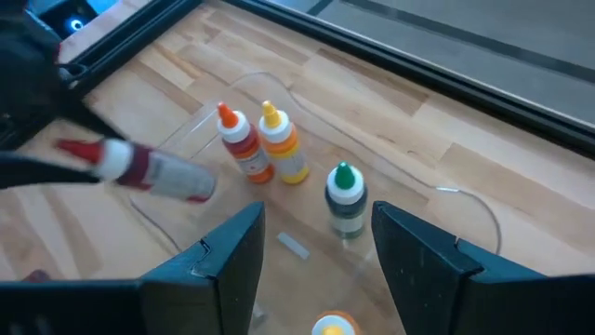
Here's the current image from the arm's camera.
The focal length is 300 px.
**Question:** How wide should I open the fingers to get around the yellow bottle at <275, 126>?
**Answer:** 31 mm, roughly.

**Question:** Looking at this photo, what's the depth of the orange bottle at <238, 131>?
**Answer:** About 274 mm.

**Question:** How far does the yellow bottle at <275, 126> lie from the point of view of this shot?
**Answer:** The yellow bottle at <275, 126> sits about 263 mm away.

